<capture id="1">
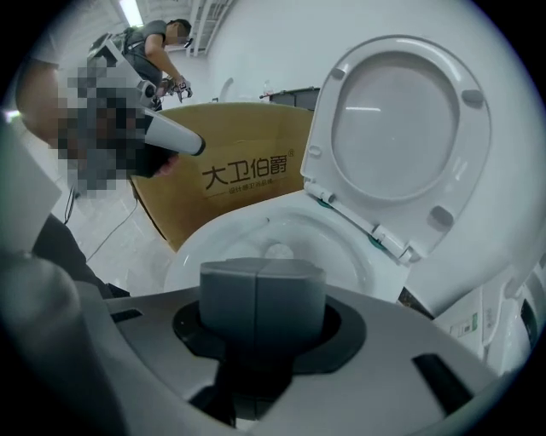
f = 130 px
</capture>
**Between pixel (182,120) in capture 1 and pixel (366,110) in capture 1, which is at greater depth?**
pixel (182,120) in capture 1

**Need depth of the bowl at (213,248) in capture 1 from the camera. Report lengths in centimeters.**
26.3

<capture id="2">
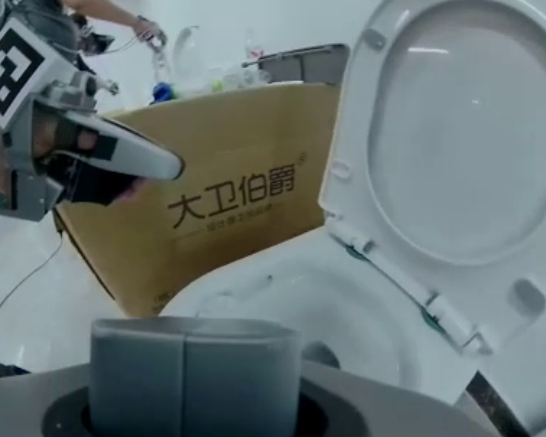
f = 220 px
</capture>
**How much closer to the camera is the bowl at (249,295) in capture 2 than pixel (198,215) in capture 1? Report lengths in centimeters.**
6.9

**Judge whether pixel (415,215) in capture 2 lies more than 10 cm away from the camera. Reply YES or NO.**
YES

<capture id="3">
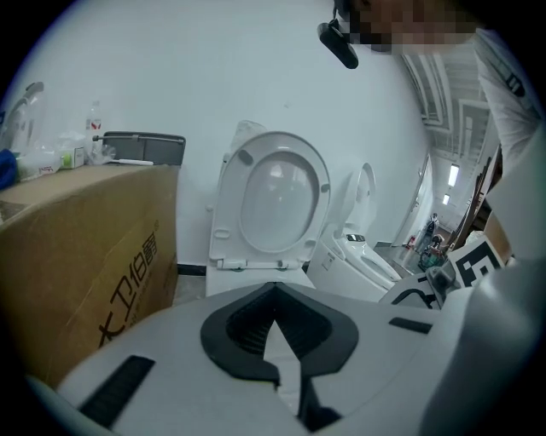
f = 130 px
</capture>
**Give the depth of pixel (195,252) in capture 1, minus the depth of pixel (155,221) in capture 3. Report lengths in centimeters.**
-9.3

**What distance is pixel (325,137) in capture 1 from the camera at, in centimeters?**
26.6

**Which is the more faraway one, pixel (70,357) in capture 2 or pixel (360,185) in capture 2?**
pixel (70,357) in capture 2

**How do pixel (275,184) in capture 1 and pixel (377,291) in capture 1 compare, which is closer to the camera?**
pixel (377,291) in capture 1

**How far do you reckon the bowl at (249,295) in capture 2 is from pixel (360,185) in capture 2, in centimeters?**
25.9

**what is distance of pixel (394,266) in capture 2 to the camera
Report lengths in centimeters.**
33.2

